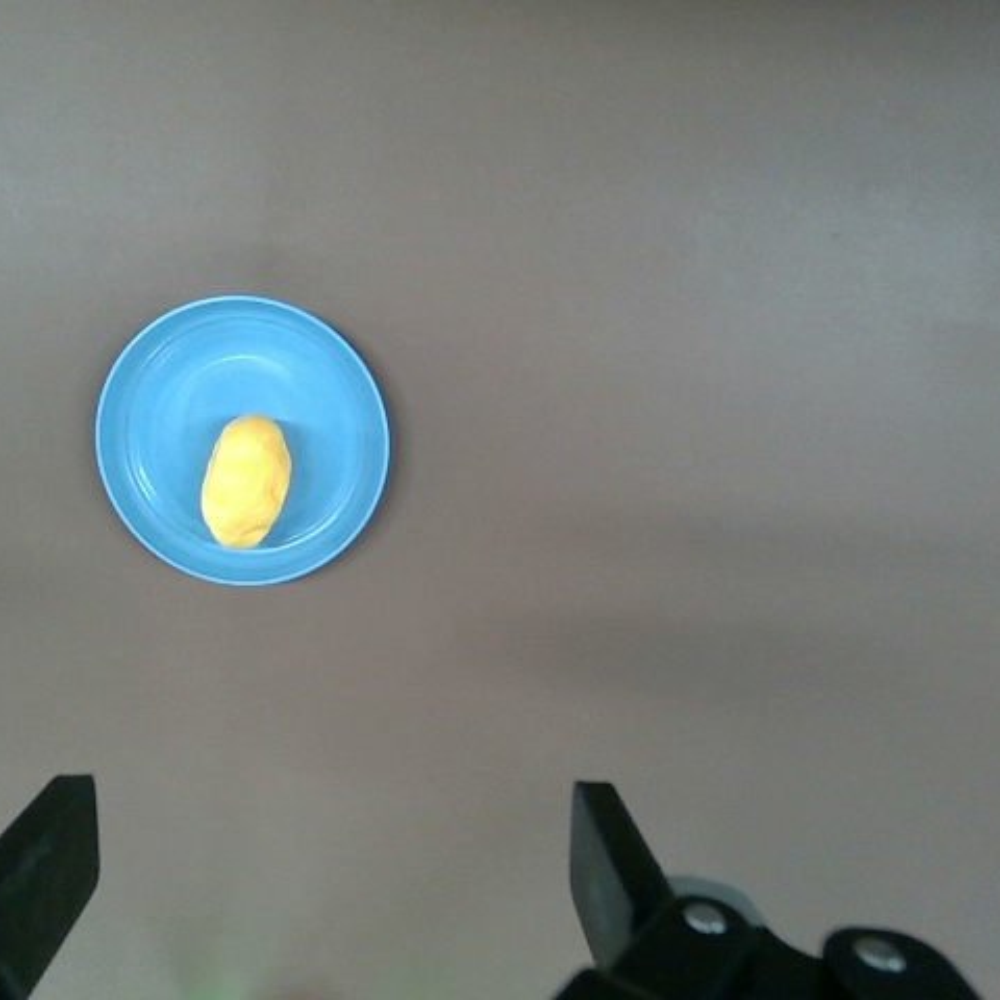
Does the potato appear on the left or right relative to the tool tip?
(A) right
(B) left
B
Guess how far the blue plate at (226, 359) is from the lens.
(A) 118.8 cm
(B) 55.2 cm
B
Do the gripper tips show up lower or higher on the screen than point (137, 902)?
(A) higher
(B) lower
A
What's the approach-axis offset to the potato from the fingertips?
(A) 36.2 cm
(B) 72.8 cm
A
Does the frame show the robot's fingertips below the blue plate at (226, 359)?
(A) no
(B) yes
B
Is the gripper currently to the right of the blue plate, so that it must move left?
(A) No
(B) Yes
B
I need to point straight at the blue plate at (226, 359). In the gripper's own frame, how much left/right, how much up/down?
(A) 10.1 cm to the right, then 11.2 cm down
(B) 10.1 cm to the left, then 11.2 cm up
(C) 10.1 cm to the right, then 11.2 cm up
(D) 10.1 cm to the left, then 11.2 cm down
B
